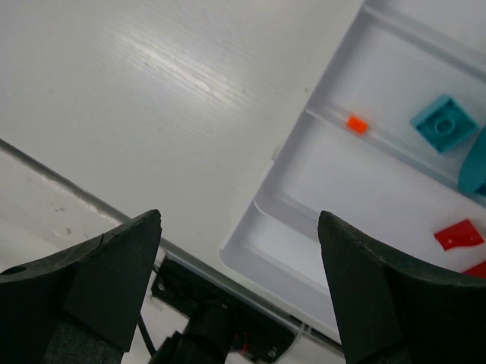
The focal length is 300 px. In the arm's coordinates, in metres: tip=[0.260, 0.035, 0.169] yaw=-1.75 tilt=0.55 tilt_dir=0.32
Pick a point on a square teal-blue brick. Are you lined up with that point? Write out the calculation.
Square teal-blue brick: pixel (444, 123)
Going straight down, the gripper lands at: (284, 148)
Offset right in the picture ≈ 0.120 m
Offset up in the picture ≈ 0.027 m
Picture right, in the arm's axes = (cos(yaw), sin(yaw)) = (cos(-1.75), sin(-1.75)) = (-0.178, -0.984)
Picture up, in the arm's axes = (-sin(yaw), cos(yaw)) = (0.984, -0.178)
Move = offset right × picture right + offset up × picture up = 0.120 × (-0.178, -0.984) + 0.027 × (0.984, -0.178) = (0.005, -0.123) m
New position = tip + move = (0.260, 0.035) + (0.005, -0.123) = (0.265, -0.088) m
Length of the move = √(0.005² + (-0.123)²) = 0.123 m
Lined up (within 0.02 m)? 0.123 ≥ 0.02, so no
